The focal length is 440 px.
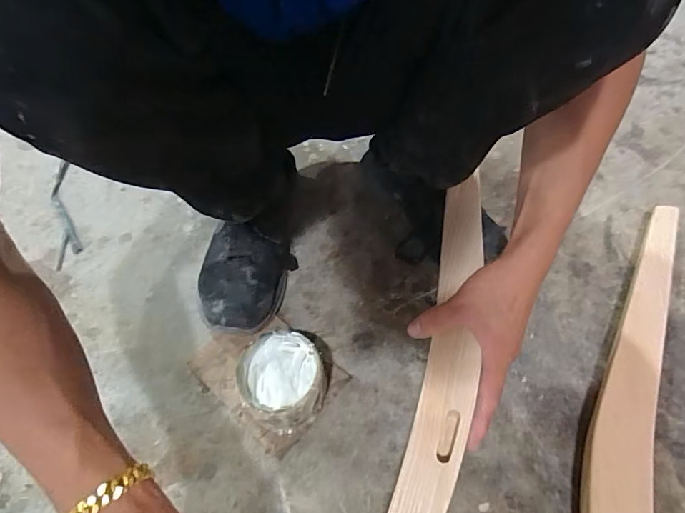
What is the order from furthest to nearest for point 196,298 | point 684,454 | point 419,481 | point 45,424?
point 196,298
point 684,454
point 419,481
point 45,424

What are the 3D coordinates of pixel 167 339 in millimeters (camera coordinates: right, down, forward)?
(-196, 93, 493)

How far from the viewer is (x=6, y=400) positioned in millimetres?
263

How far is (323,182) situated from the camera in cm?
61.1

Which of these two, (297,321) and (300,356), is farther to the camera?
(297,321)

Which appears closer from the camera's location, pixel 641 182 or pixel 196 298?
pixel 196 298

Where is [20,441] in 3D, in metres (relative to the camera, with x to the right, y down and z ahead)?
(-0.197, 0.113, 0.269)

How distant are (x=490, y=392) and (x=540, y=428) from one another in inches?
4.44

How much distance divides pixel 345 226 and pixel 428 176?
152mm

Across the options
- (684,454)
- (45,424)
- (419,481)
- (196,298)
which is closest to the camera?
(45,424)

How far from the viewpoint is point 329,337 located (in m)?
0.479

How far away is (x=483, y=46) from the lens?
0.302 m

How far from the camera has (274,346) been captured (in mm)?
440

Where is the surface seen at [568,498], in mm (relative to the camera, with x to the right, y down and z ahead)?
(193, 207, 377)

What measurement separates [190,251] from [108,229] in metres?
0.130

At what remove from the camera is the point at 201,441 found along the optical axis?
1.405 feet

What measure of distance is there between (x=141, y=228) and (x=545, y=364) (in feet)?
1.695

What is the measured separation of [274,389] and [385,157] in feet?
0.859

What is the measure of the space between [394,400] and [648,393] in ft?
0.721

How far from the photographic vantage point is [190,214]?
586mm

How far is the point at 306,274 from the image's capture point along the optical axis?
1.748ft

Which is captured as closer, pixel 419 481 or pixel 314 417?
pixel 419 481

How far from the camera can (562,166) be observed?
1.185 feet
